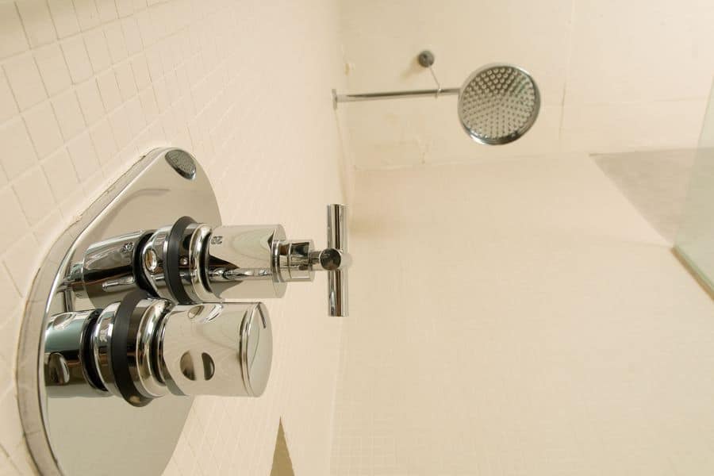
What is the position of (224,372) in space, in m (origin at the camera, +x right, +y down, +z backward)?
(-0.06, 0.06, -0.23)

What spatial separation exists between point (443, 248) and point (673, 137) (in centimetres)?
133

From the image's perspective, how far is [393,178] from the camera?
2.28 metres

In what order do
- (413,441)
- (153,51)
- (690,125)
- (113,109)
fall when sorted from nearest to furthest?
(113,109)
(153,51)
(413,441)
(690,125)

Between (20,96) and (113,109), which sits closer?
(20,96)

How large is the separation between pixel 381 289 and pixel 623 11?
151cm

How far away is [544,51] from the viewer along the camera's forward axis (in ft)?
7.07

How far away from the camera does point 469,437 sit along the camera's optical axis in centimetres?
111

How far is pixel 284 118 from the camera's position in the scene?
84 cm

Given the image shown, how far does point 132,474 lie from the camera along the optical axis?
280 millimetres

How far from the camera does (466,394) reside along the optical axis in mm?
1205

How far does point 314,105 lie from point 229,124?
2.46 feet

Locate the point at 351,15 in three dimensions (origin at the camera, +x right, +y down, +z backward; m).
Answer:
(-0.02, -0.89, -2.11)

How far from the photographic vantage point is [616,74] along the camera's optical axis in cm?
219

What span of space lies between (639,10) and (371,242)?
142 centimetres

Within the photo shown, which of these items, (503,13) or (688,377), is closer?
(688,377)

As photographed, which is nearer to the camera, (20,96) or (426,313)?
(20,96)

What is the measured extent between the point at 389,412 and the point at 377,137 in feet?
4.69

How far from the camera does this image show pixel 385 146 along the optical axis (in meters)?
2.35

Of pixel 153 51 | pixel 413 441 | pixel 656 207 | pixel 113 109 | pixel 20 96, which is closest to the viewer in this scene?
pixel 20 96

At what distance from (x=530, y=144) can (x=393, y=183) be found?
643 millimetres

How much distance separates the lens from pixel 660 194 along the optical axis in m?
1.96

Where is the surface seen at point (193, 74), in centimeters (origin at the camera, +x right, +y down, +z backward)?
(-13, -13, -43)
